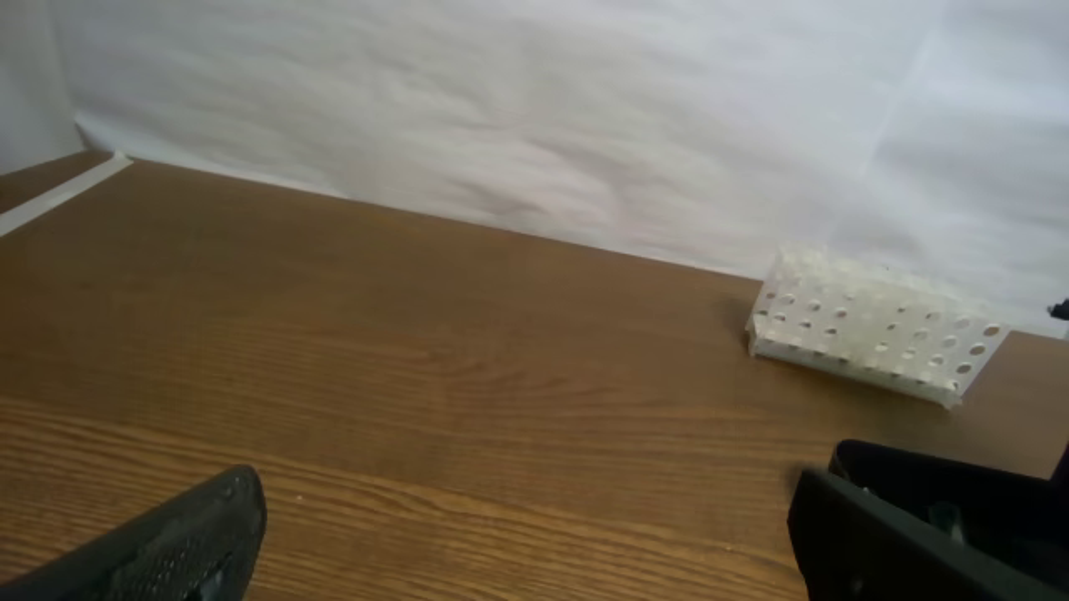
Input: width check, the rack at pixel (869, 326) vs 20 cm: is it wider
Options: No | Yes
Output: No
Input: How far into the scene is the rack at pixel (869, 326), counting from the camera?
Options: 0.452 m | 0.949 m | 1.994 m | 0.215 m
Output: 0.452 m
